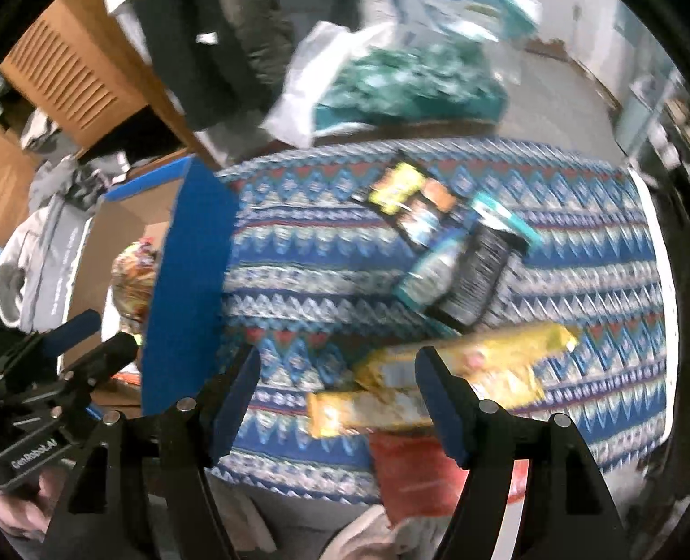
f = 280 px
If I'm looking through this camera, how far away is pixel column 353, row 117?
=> Pixel column 353, row 117 sits about 39.8 cm away.
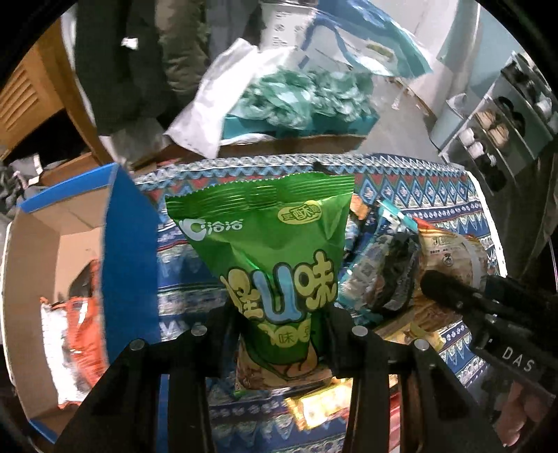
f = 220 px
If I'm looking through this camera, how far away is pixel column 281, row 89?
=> Pixel column 281, row 89 sits about 30.3 cm away.
